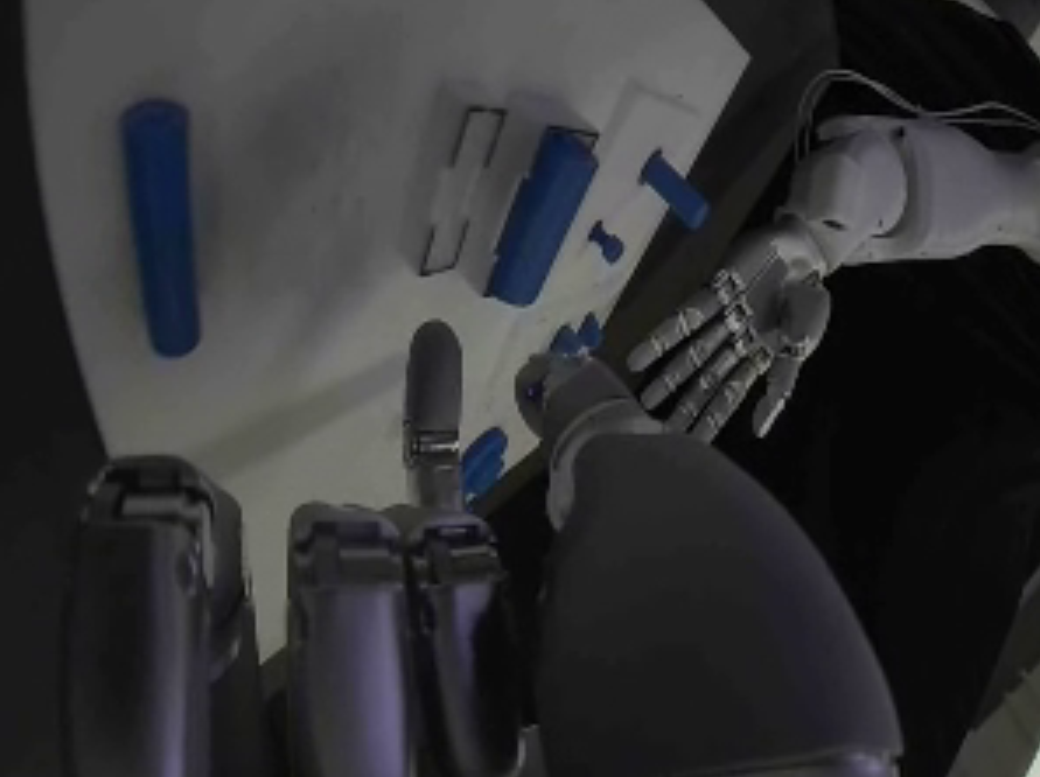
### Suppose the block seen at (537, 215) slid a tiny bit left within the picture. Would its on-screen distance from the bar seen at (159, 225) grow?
no

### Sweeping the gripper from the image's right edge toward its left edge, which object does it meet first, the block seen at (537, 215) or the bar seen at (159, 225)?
the block

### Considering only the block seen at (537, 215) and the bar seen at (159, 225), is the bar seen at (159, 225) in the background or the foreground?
the foreground

